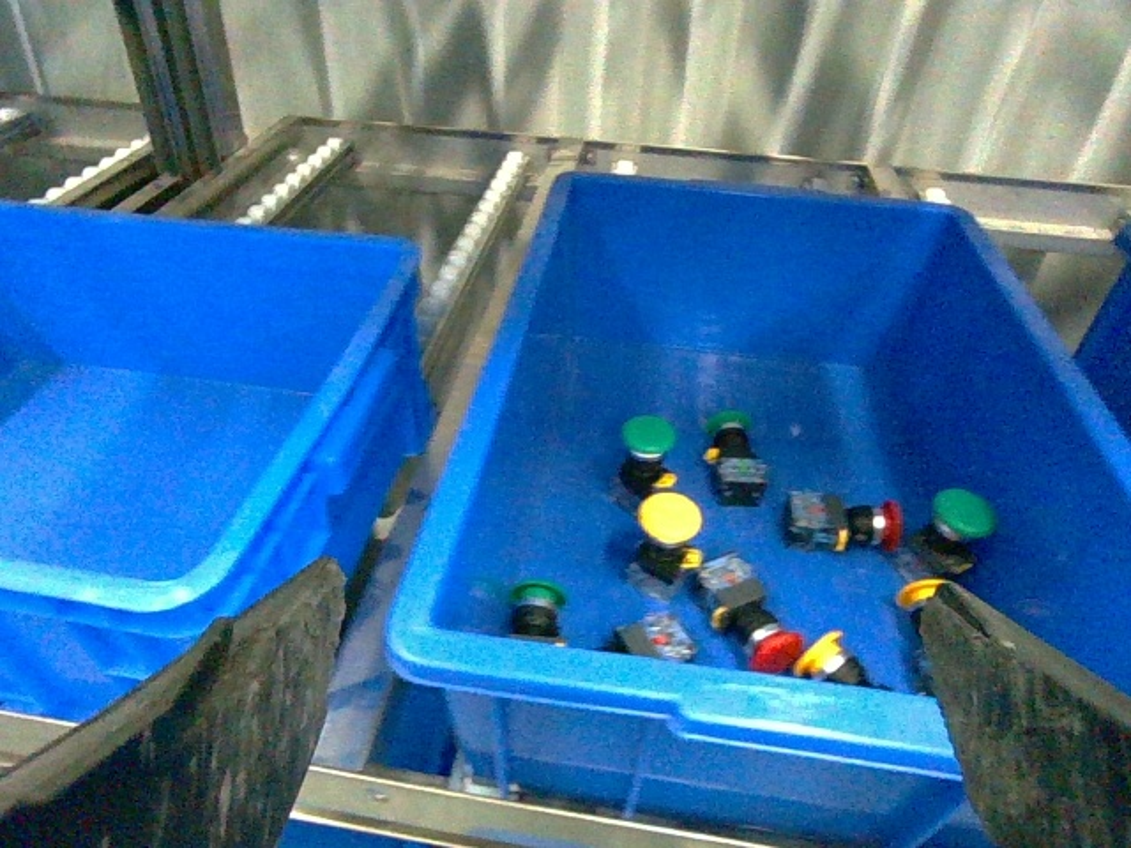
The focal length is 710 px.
Q: Hit the blue bin @ x=896, y=370 sideways toward the farthest side edge of the frame. Which way is that, right or left?
A: Left
Q: The blue bin @ x=896, y=370 would fall on which page of a book spread, right or left, if the image is printed as-is?
A: Right
